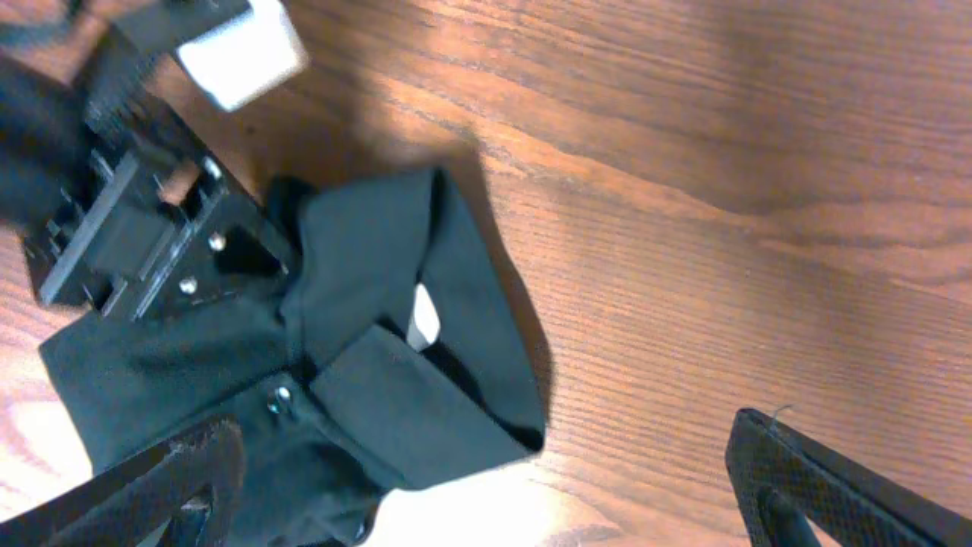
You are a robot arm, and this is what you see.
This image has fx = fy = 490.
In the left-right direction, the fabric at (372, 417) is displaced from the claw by sixty millimetres left.
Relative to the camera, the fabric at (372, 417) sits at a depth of two hundred seventy millimetres.
